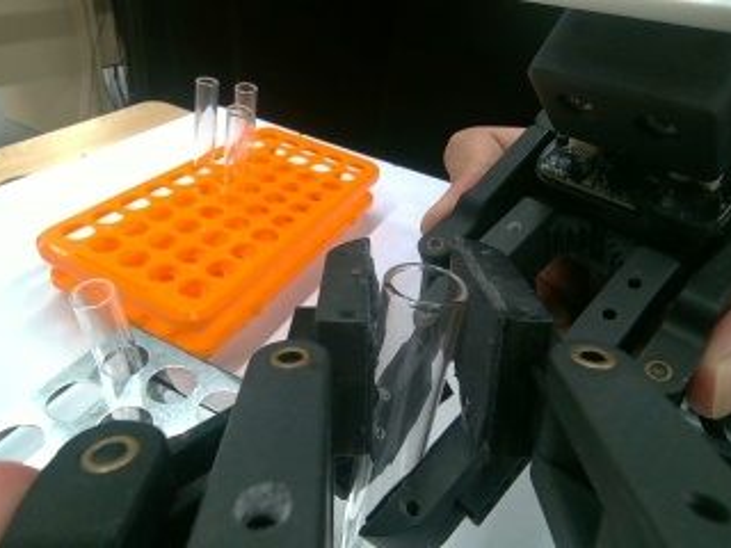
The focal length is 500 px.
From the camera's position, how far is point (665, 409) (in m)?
0.061

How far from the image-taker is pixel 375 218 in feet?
1.485

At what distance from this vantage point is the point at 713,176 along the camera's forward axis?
11.6 centimetres

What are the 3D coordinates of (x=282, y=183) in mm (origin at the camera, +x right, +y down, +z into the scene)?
(-64, -69, 381)

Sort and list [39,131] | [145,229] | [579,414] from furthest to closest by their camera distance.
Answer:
[39,131]
[145,229]
[579,414]

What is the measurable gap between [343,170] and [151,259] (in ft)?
0.603

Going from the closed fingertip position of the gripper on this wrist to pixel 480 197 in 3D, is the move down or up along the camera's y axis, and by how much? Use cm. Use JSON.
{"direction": "up", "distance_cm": 3.0}

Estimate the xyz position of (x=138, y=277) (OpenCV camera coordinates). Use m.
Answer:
(-0.126, 0.002, 0.272)

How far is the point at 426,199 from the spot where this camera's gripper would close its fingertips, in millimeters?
390

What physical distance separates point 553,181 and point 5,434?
0.192 meters

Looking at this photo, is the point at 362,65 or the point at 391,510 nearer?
the point at 391,510

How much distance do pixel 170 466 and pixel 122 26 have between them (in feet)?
5.092

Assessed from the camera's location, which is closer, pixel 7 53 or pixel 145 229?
pixel 145 229

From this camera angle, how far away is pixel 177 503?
0.204ft

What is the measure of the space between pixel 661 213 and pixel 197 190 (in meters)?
0.313

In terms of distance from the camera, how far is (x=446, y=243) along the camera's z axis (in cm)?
13.8

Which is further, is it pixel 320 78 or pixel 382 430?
pixel 320 78

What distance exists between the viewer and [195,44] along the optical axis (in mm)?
1299

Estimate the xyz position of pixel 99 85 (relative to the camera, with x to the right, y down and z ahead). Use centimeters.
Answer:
(-89.4, -63.3, 164.6)

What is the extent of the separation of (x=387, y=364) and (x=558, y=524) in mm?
35

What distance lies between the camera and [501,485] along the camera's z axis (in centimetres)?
9.6

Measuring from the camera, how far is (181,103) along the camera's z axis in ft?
4.536

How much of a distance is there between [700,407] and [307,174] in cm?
33.8

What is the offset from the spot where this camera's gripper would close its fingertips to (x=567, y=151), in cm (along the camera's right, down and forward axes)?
(4.9, -4.2, 2.7)

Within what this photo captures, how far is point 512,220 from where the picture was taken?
0.140 meters

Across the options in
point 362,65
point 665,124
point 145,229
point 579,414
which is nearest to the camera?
point 579,414

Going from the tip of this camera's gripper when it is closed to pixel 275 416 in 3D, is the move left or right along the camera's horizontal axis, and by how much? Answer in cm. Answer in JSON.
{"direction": "left", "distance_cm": 2.0}
